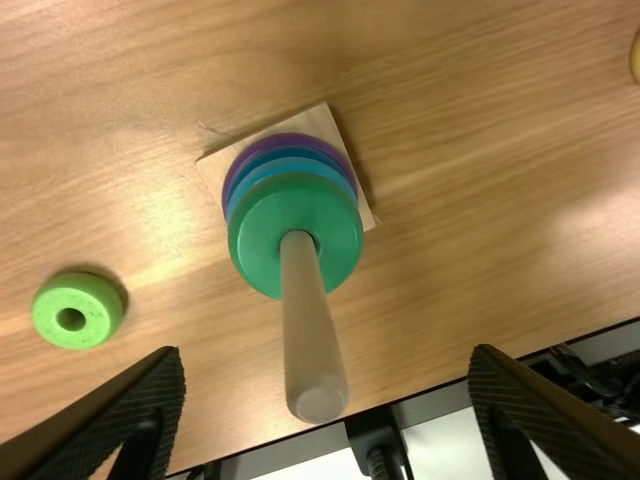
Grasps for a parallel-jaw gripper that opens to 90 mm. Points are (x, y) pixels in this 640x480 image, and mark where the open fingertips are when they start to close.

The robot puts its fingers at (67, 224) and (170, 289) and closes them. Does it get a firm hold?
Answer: No

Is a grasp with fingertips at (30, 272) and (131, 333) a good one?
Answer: Yes

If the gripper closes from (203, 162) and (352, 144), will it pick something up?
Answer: No

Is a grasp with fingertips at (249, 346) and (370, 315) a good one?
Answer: Yes

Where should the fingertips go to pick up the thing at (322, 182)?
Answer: [[245, 332], [368, 310]]

